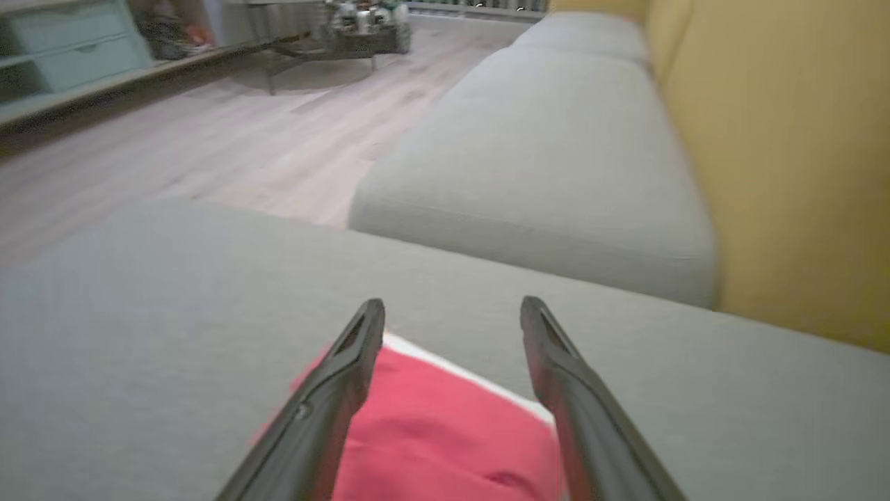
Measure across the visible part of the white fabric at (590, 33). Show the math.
Actual span: about 50.9 cm
Endpoints: (532, 26), (645, 41)
Span in the image = sqrt((645 - 532)^2 + (41 - 26)^2) = 114 px
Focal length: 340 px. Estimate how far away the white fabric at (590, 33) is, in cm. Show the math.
Depth = focal length * actual span / span in the image = 340 * 50.9 / 114 = 151.8 cm
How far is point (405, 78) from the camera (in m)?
2.156
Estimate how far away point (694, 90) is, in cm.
82.9
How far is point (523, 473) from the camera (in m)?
0.147
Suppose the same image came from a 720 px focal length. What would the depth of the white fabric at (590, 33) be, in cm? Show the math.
Depth = focal length * actual span / span in the image = 720 * 50.9 / 114 = 321.5 cm
